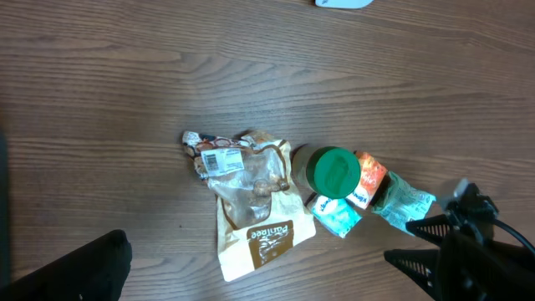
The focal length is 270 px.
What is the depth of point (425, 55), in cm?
45.5
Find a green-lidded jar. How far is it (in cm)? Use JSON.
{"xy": [326, 166], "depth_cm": 33.7}
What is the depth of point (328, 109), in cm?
42.1
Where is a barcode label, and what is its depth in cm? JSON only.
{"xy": [221, 159], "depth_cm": 34.6}
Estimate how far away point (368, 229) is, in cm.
46.0
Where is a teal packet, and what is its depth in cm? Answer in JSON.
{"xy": [402, 206], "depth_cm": 43.9}
